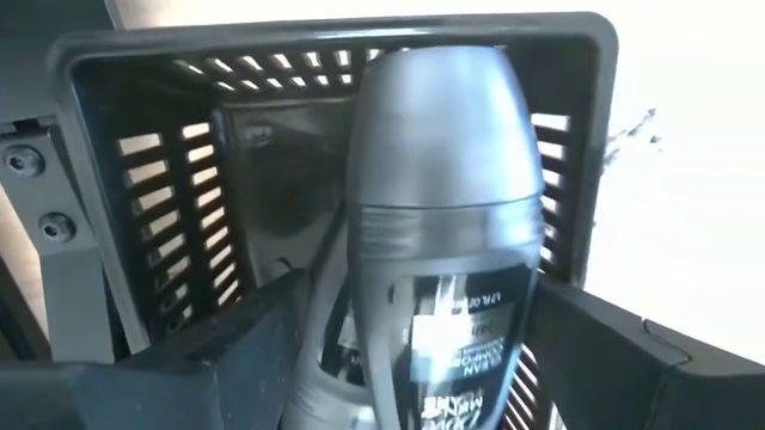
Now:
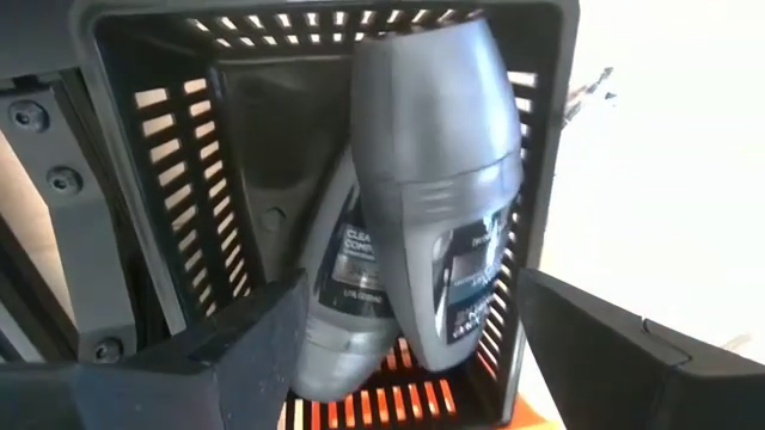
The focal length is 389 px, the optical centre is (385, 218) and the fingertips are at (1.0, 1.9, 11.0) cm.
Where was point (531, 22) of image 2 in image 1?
[561, 58]
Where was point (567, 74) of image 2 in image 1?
[604, 115]
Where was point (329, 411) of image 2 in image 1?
out of view
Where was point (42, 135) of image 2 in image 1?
[36, 180]
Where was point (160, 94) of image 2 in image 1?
[152, 140]
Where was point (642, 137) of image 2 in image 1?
[694, 185]
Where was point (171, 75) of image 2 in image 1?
[166, 120]
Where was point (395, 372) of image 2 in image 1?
out of view
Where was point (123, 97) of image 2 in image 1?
[103, 144]
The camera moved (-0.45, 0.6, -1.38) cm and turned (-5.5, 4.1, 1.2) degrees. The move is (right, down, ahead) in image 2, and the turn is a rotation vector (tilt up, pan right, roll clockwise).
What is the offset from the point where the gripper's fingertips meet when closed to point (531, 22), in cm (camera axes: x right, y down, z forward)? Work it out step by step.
Match in image 1: (561, 58)
Lens distortion: small
Corrected for the turn = (561, 58) rotated by (5.5, -4.1, -1.2) degrees = (532, 14)
Shift in y = 14 - 22 = -8 px, too small to triangulate
Depth by eye ≈ 10.0 cm
Right of the camera = (x - centre x) * depth / focal length = (531 - 385) * 10.0 / 389 = 3.8 cm
Down from the camera = (y - centre y) * depth / focal length = (22 - 218) * 10.0 / 389 = -5.0 cm
From the fingertips = (right, down, depth) - fingertips = (3.8, -5.0, 10.0) - (1.0, 1.9, 11.0) = (2.8, -6.9, -1.0) cm
If I closed now, would that point be between the fingertips? no
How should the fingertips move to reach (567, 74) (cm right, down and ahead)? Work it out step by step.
Match in image 1: (604, 115)
Lens distortion: small
Corrected for the turn = (604, 115) rotated by (5.5, -4.1, -1.2) degrees = (572, 74)
Shift in x = 572 - 567 = 5 px, too small to triangulate
Depth by eye ≈ 9.8 cm
Right of the camera = (x - centre x) * depth / focal length = (567 - 385) * 9.8 / 389 = 4.6 cm
Down from the camera = (y - centre y) * depth / focal length = (74 - 218) * 9.8 / 389 = -3.6 cm
From the fingertips = (right, down, depth) - fingertips = (4.6, -3.6, 9.8) - (1.0, 1.9, 11.0) = (3.6, -5.5, -1.2) cm
If I closed now, would that point be between the fingertips? no
